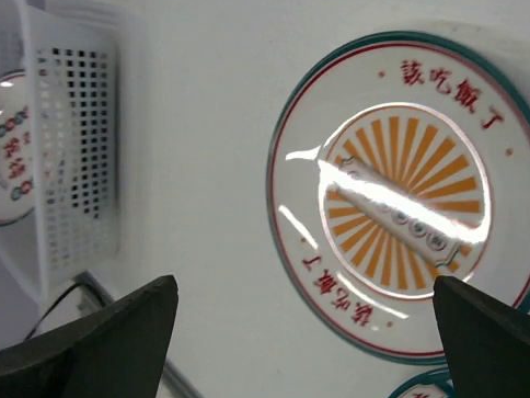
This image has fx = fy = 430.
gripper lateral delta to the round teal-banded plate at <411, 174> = Right: 2.6 inches.
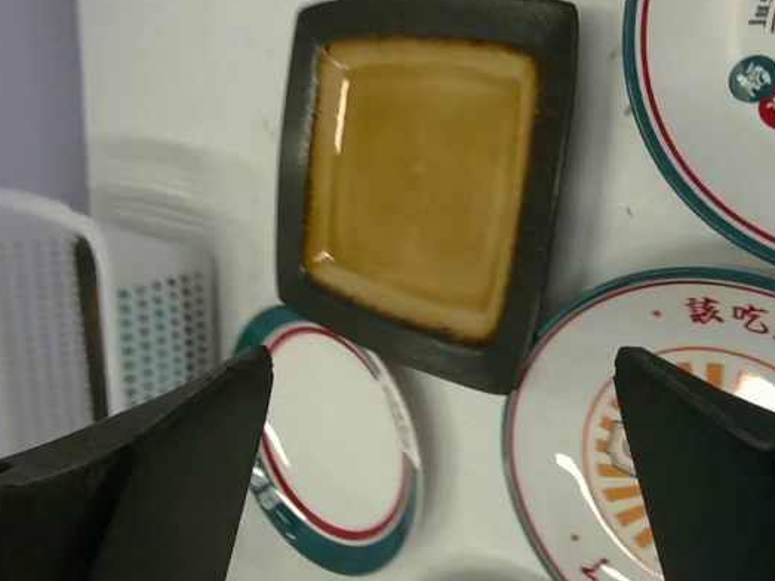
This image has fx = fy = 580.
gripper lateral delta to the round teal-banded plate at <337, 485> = Left: 3.1 inches.
